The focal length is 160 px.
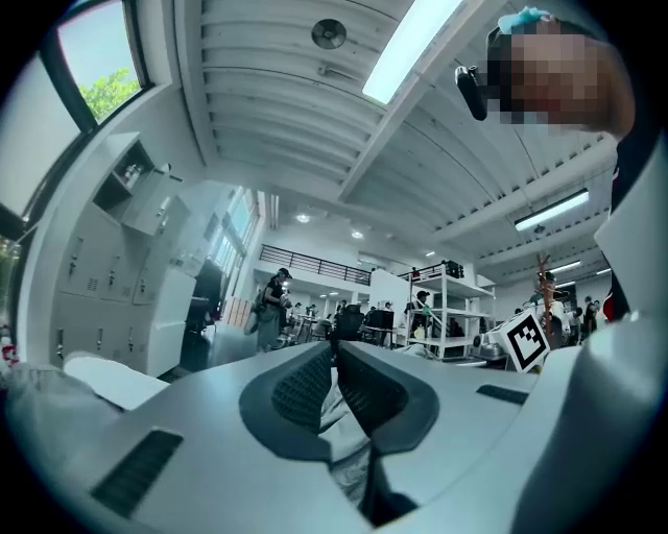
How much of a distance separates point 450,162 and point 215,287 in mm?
4499

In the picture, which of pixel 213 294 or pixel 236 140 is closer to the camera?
pixel 236 140

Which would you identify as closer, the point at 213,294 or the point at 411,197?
the point at 411,197

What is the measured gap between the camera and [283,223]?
183.97 inches

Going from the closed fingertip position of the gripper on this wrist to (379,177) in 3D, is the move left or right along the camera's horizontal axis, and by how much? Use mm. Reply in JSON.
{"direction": "right", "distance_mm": 618}

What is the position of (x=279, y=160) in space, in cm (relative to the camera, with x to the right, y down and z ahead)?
(-79.2, -150.5, 192.8)

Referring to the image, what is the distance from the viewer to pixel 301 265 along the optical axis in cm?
469.2

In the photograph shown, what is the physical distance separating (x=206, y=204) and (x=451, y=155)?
143.24 inches

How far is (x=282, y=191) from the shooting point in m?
2.161

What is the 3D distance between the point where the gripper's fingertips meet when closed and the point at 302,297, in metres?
4.909

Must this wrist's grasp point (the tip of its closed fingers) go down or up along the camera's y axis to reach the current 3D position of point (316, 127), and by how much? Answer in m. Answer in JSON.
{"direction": "up", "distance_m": 1.589}

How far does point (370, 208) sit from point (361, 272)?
2.798m

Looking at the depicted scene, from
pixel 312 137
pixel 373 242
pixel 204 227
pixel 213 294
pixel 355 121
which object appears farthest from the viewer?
pixel 373 242

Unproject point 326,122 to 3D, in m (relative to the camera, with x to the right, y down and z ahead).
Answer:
(-0.096, -1.543, 1.349)

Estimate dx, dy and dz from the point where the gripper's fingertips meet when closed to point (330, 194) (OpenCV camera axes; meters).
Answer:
(-0.080, -1.147, 2.177)

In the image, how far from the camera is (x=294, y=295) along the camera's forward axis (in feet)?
15.738

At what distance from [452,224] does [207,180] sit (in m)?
4.380

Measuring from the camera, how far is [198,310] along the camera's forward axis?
2.010m

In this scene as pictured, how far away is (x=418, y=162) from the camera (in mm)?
1623

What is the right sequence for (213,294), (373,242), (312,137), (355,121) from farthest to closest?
(373,242)
(213,294)
(312,137)
(355,121)

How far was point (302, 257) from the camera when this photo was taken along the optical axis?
471.1 centimetres

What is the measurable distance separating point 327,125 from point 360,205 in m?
1.322

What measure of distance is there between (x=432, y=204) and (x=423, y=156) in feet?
3.263

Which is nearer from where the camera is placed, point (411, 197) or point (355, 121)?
point (355, 121)

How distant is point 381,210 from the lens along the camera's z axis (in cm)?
261.3

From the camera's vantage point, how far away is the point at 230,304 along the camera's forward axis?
190.41 inches

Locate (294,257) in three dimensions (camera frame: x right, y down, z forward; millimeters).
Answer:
(-1214, -266, 4671)
